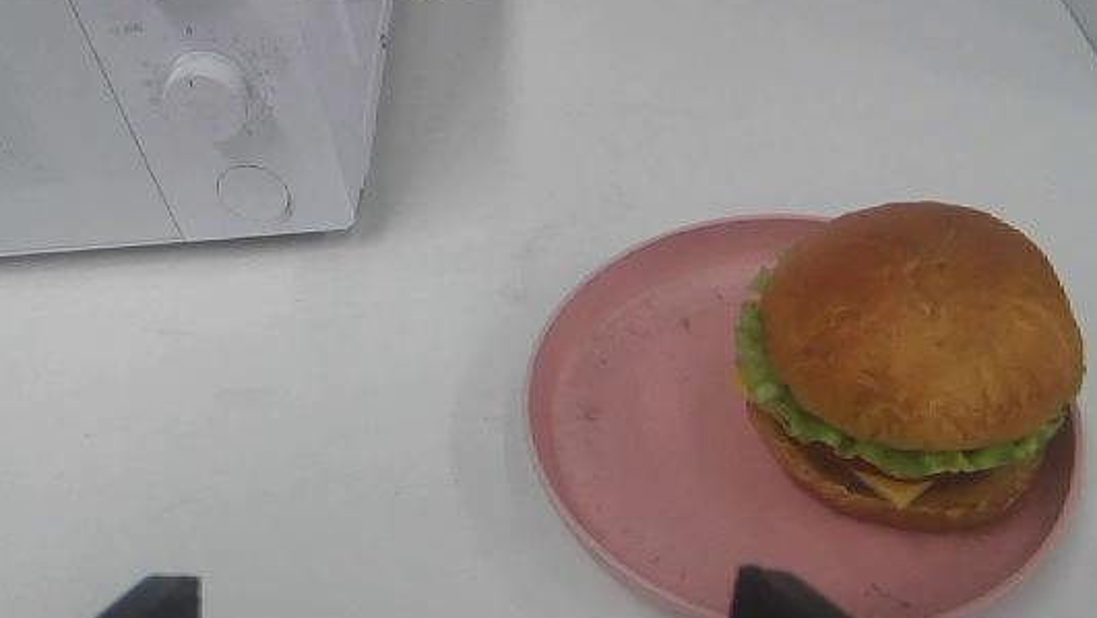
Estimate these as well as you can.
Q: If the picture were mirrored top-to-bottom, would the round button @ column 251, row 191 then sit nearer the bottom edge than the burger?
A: Yes.
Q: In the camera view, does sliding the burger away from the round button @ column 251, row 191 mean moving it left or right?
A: Right.
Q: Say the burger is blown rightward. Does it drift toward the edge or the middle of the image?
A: The edge.
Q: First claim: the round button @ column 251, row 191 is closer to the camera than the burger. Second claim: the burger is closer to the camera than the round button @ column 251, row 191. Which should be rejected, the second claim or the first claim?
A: The first claim.
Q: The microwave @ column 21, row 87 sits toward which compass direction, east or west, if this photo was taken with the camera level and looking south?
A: East.
